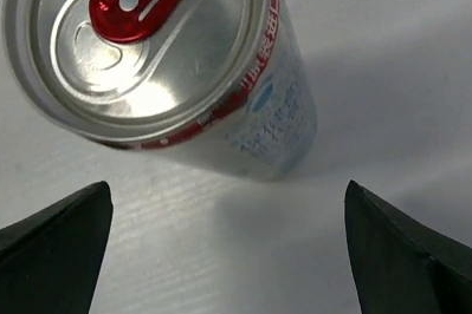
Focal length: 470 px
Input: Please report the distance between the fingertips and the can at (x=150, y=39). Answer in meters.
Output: 0.077m
